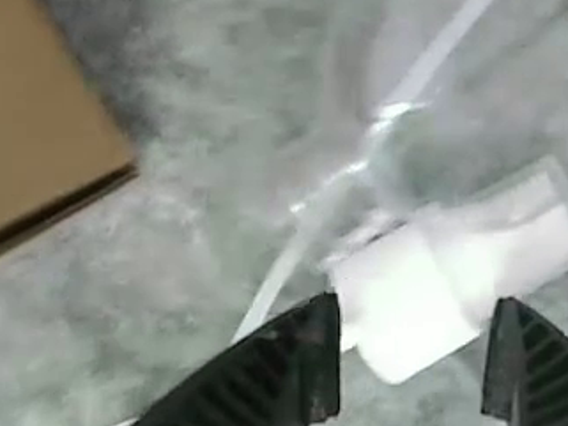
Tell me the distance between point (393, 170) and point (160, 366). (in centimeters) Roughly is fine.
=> 6 cm
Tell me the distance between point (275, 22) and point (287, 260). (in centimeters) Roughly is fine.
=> 4 cm
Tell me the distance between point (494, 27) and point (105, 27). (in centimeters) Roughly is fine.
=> 7 cm
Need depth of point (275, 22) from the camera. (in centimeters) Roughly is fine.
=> 14 cm
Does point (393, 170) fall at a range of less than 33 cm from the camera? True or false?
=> True
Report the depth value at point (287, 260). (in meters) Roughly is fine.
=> 0.15 m
